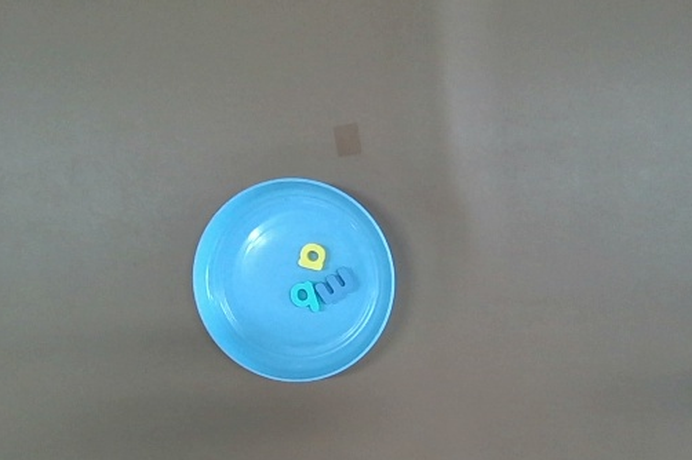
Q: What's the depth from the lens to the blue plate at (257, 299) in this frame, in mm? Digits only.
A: 541
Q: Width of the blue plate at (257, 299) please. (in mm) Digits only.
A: 198
